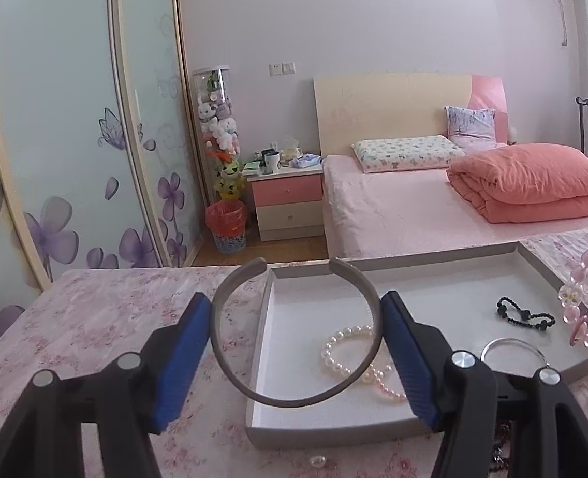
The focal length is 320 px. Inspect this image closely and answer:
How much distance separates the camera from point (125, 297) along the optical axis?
1.301 ft

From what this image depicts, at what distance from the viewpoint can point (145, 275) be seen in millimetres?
446

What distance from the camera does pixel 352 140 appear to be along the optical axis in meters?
2.071

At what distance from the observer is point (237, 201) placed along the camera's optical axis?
209.2 centimetres

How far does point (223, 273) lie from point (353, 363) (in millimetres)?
235

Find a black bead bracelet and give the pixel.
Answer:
(523, 314)

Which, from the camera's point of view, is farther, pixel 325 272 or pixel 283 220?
pixel 283 220

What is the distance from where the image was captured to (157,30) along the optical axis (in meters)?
1.488

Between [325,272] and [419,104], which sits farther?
[419,104]

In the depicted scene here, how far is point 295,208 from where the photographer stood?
2.001 m

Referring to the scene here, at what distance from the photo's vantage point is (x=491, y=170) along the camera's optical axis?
106.0 cm

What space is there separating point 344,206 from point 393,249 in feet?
1.370

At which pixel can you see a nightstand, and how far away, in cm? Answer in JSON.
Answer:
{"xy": [288, 203], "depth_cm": 199.1}

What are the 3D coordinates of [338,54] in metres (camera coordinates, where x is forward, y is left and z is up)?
(1.893, -0.305, 1.254)

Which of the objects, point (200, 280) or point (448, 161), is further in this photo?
point (448, 161)

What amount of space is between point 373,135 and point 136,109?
1.509 m

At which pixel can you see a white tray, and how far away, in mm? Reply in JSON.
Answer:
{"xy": [401, 431], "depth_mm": 183}

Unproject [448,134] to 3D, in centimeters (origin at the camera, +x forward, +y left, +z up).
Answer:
(201.6, -111.7, 73.7)

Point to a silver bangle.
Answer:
(512, 348)

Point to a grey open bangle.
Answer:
[293,403]

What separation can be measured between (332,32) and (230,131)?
0.983 meters

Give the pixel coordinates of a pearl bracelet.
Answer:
(344, 348)

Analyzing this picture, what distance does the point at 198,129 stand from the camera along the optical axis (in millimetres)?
2142
